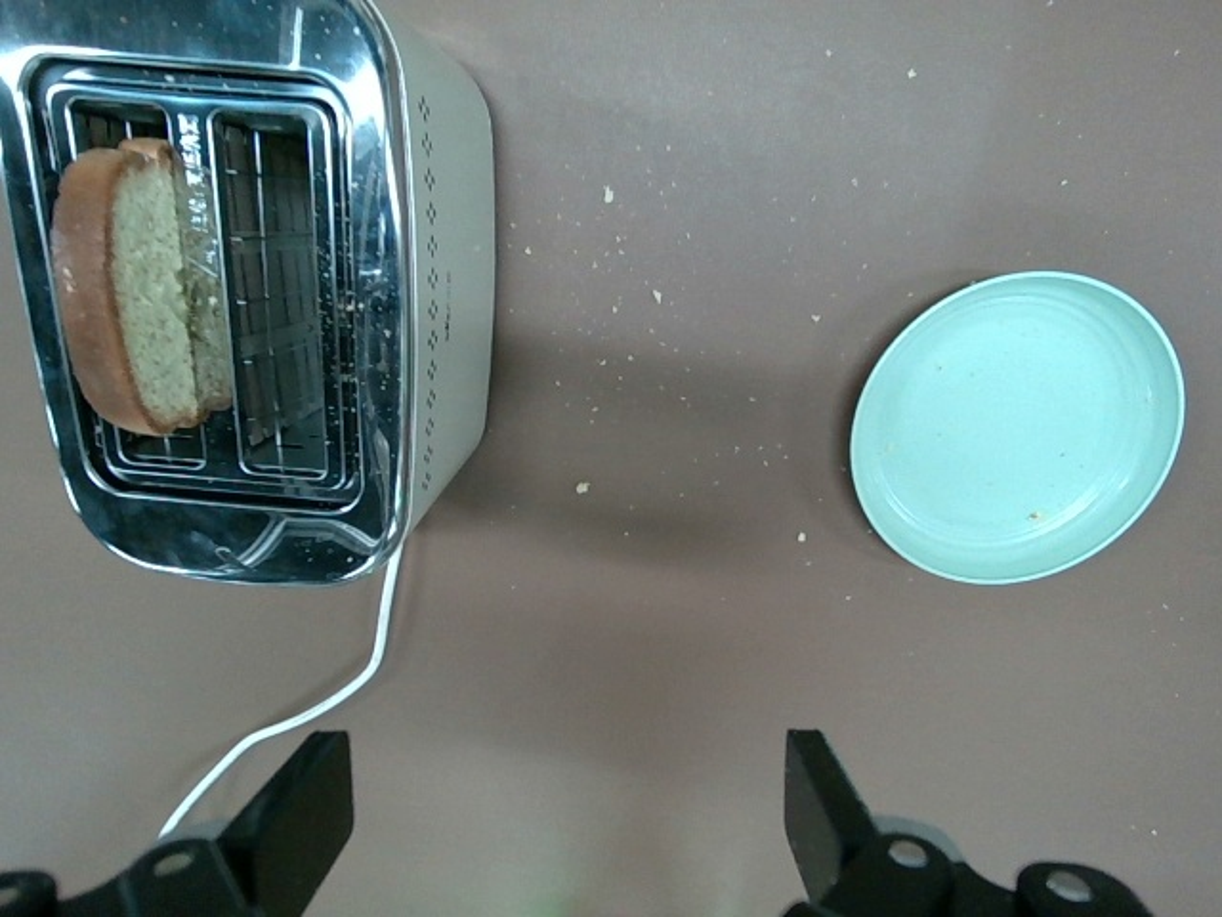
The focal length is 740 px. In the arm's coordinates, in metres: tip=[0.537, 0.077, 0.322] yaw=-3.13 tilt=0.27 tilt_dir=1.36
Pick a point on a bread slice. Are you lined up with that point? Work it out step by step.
Bread slice: at (142, 367)
Spot straight below the gripper: (631, 387)
Error right in the image ≈ -0.162 m
Error up in the image ≈ 0.062 m
Image right, in the arm's axes = (cos(yaw), sin(yaw)) = (cos(-3.13), sin(-3.13)) = (-1.000, -0.012)
Image up, in the arm's axes = (-sin(yaw), cos(yaw)) = (0.012, -1.000)
Move = error right × image right + error up × image up = -0.162 × (-1.000, -0.012) + 0.062 × (0.012, -1.000) = (0.163, -0.060) m
New position = tip + move = (0.537, 0.077) + (0.163, -0.060) = (0.700, 0.017) m
Length of the move = √(0.163² + (-0.060)²) = 0.174 m
Lined up (within 0.02 m)? 0.174 ≥ 0.02, so no
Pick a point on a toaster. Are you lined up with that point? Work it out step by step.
Toaster: at (329, 134)
Spot straight below the gripper: (631, 387)
Error right in the image ≈ -0.099 m
Error up in the image ≈ 0.138 m
Image right, in the arm's axes = (cos(yaw), sin(yaw)) = (cos(-3.13), sin(-3.13)) = (-1.000, -0.012)
Image up, in the arm's axes = (-sin(yaw), cos(yaw)) = (0.012, -1.000)
Move = error right × image right + error up × image up = -0.099 × (-1.000, -0.012) + 0.138 × (0.012, -1.000) = (0.101, -0.137) m
New position = tip + move = (0.537, 0.077) + (0.101, -0.137) = (0.638, -0.060) m
Length of the move = √(0.101² + (-0.137)²) = 0.170 m
Lined up (within 0.02 m)? 0.170 ≥ 0.02, so no
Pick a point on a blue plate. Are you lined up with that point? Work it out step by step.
Blue plate: at (1020, 419)
Spot straight below the gripper: (631, 387)
Error right in the image ≈ 0.245 m
Error up in the image ≈ -0.021 m
Image right, in the arm's axes = (cos(yaw), sin(yaw)) = (cos(-3.13), sin(-3.13)) = (-1.000, -0.012)
Image up, in the arm's axes = (-sin(yaw), cos(yaw)) = (0.012, -1.000)
Move = error right × image right + error up × image up = 0.245 × (-1.000, -0.012) + (-0.021) × (0.012, -1.000) = (-0.245, 0.018) m
New position = tip + move = (0.537, 0.077) + (-0.245, 0.018) = (0.292, 0.095) m
Length of the move = √((-0.245)² + 0.018²) = 0.246 m
Lined up (within 0.02 m)? 0.246 ≥ 0.02, so no
